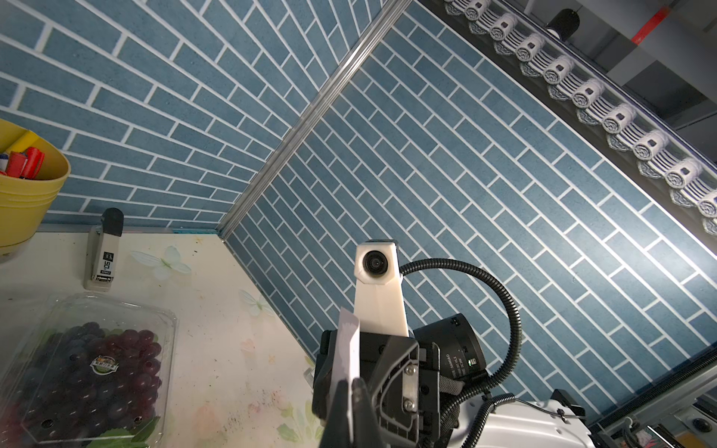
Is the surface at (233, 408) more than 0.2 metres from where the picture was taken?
yes
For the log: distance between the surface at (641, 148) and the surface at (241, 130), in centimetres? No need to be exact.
90 centimetres
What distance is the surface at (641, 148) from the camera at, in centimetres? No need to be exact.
54 centimetres
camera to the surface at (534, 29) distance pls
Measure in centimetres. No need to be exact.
60 centimetres
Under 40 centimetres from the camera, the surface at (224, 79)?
no
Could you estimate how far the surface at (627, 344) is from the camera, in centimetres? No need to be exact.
56 centimetres
